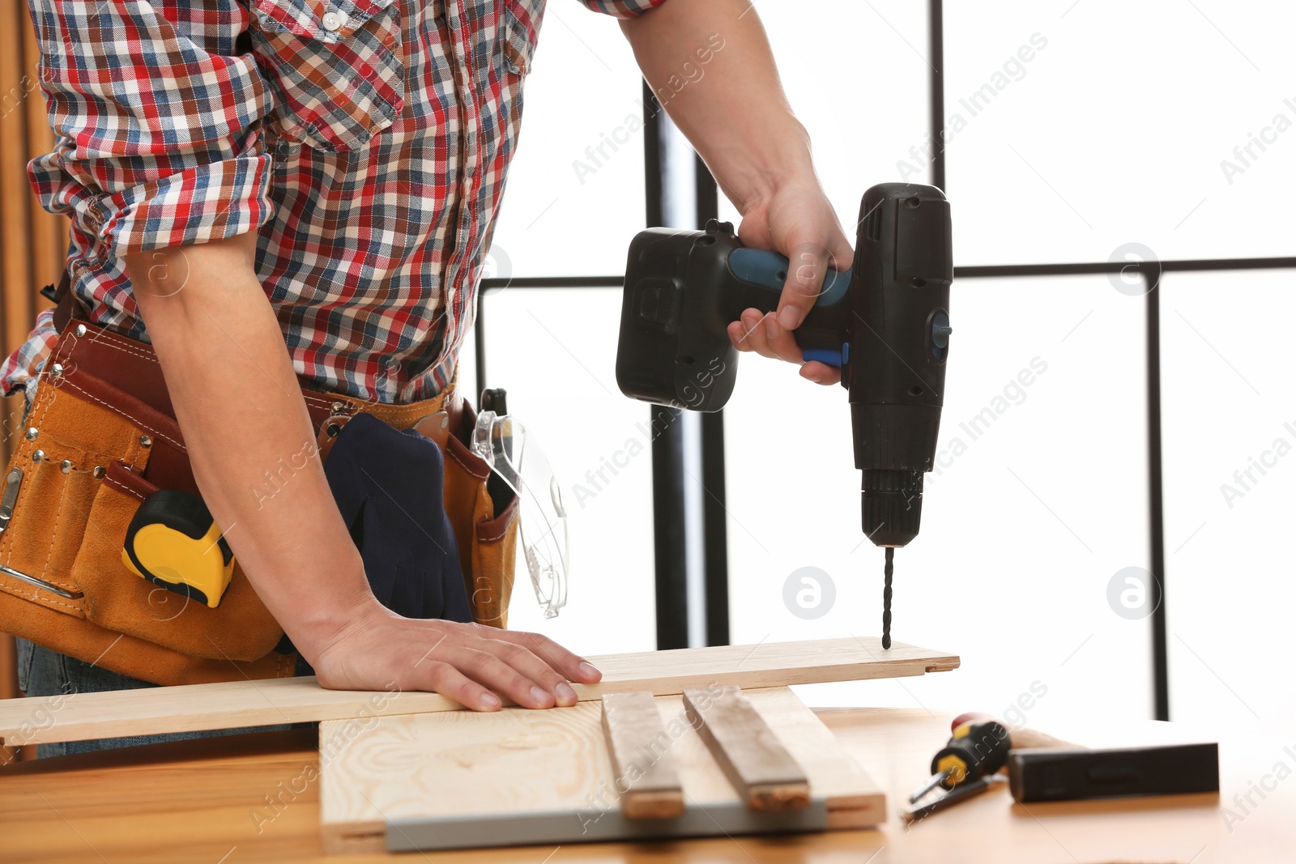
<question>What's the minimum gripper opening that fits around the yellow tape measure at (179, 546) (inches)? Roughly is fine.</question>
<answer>3 in</answer>
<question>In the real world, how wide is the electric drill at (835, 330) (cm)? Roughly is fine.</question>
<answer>20 cm</answer>
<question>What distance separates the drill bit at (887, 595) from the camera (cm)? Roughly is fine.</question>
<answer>87 cm</answer>
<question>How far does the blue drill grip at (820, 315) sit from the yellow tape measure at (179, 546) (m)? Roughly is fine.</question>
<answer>0.42 m</answer>
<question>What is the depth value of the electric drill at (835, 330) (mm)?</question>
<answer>899 mm</answer>
